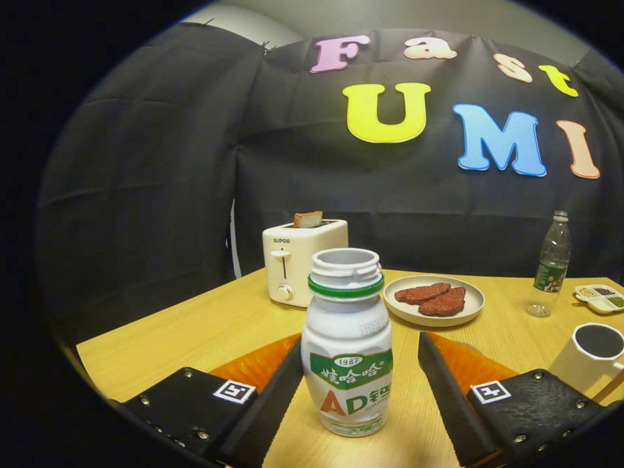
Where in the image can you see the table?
(196, 336)

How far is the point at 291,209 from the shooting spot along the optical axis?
2.697 ft

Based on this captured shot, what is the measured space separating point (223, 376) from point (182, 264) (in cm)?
79.6

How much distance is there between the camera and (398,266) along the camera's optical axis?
2.217 ft

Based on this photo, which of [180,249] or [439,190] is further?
[180,249]

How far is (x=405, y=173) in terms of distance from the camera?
64.8 centimetres

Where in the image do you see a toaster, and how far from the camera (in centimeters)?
(302, 260), 40.2 centimeters

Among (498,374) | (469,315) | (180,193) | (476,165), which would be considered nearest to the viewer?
(498,374)

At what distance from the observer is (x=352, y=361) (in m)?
0.096

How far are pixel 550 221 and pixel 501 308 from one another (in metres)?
0.481

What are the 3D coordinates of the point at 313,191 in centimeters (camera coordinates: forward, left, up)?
(78.0, -0.2, 16.6)

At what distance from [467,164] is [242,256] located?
932mm

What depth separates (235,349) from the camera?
0.292 m

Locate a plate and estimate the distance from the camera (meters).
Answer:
(434, 310), 0.325 meters

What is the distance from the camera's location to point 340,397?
10.0cm

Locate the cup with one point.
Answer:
(591, 356)

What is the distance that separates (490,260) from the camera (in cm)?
54.4

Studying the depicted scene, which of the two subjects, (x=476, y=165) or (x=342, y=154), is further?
(x=342, y=154)

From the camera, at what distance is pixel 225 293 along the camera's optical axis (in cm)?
54.2

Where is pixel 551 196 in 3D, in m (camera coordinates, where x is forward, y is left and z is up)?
(0.427, -0.760, 0.171)

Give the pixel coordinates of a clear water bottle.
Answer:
(549, 265)

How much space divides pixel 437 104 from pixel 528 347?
83.0cm
